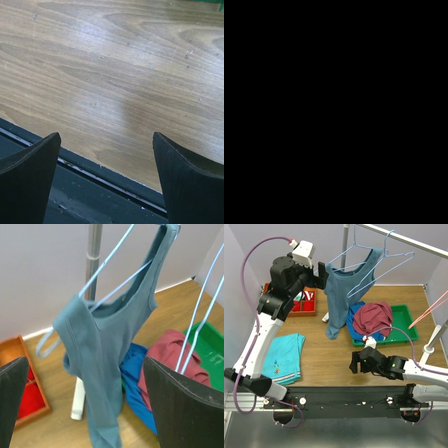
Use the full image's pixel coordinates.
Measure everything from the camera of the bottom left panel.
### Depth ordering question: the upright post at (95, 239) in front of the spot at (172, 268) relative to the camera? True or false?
True

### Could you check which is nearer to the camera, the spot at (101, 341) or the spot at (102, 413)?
The spot at (101, 341)

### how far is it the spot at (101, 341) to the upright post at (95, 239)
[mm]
Roughly 164 mm

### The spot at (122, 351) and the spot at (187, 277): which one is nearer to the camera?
The spot at (122, 351)

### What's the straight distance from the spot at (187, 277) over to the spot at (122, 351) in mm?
Roughly 616 mm

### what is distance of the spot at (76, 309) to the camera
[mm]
Roughly 263 mm

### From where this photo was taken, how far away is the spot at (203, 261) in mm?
Roughly 879 mm

